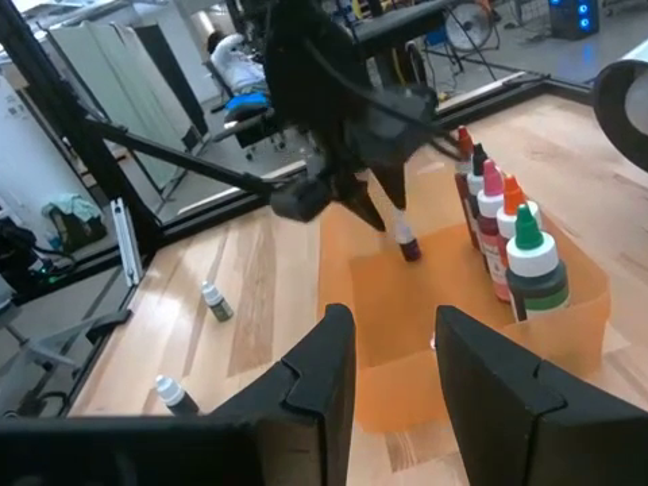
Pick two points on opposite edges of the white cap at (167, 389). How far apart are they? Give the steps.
Physical size ≈ 2.7 cm
Endpoints: (157, 379), (180, 402)
Size in the image = sqrt((180 - 157)^2 + (402 - 379)^2) = 33 px
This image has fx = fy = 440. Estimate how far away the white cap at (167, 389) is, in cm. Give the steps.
Distance from the camera = focal length * physical size / size in the image = 440 * 2.7 / 33 = 36.0 cm
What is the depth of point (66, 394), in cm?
47.3
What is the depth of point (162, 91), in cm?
464.0
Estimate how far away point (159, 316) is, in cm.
55.1
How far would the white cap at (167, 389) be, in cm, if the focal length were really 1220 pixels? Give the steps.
Distance from the camera = focal length * physical size / size in the image = 1220 * 2.7 / 33 = 99.8 cm
